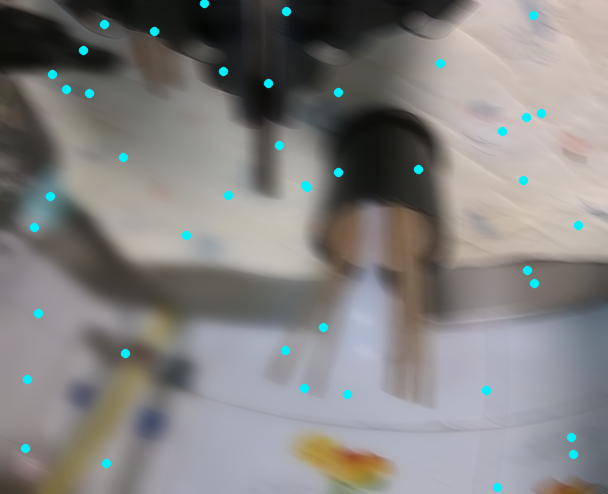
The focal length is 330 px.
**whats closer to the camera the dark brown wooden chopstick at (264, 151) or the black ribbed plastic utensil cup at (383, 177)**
The dark brown wooden chopstick.

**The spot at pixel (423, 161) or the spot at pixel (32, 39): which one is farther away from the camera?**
The spot at pixel (423, 161).

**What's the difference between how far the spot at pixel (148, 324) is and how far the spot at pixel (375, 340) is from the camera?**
Approximately 20.4 cm.

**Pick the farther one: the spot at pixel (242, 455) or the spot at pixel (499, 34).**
The spot at pixel (242, 455).

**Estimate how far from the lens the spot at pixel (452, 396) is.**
Approximately 28.0 cm.

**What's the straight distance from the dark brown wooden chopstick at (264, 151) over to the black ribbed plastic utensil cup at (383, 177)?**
Approximately 11.7 cm.

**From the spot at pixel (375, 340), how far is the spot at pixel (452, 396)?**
Approximately 11.1 cm.

